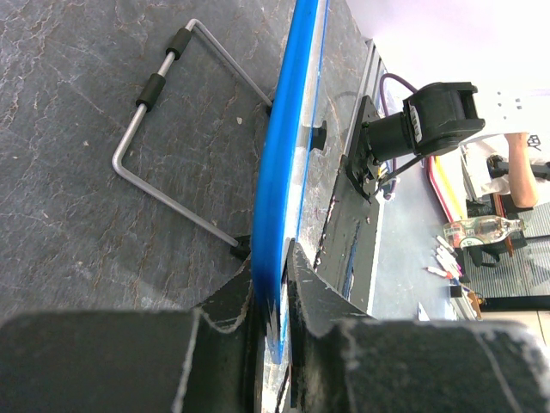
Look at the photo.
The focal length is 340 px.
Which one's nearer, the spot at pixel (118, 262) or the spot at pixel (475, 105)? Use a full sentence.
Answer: Of the spot at pixel (118, 262) and the spot at pixel (475, 105), the shallower in depth is the spot at pixel (118, 262).
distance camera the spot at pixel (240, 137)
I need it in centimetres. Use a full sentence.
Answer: In camera coordinates, the spot at pixel (240, 137) has a depth of 28.6 centimetres.
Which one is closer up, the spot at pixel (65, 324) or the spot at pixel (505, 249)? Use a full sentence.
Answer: Weighing the spot at pixel (65, 324) against the spot at pixel (505, 249) for camera distance, the nearer is the spot at pixel (65, 324).
